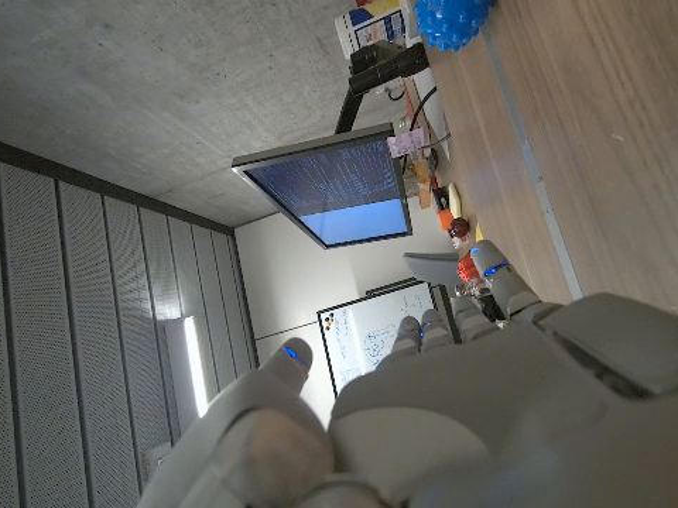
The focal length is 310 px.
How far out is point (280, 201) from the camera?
910mm

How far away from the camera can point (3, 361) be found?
118.1 cm

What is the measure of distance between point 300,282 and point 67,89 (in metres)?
1.642

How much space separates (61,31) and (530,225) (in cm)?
137.9

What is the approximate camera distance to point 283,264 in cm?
261.3

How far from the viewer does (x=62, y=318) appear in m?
1.394

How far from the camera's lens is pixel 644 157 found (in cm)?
13.5

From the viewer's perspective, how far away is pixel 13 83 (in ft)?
3.853

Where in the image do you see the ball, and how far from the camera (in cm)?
[455, 21], 24.6 cm

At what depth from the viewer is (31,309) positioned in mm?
1307

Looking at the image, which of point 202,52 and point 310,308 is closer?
point 202,52

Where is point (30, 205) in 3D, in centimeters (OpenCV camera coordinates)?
(-126.2, -18.0, 142.7)

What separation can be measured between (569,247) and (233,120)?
1.588m

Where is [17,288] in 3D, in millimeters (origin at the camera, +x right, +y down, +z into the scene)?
(-1194, 124, 1287)

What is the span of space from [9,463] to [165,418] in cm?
61.0

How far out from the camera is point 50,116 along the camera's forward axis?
1.330m

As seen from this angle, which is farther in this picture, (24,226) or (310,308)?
(310,308)

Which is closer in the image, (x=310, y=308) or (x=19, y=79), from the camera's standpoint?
(x=19, y=79)
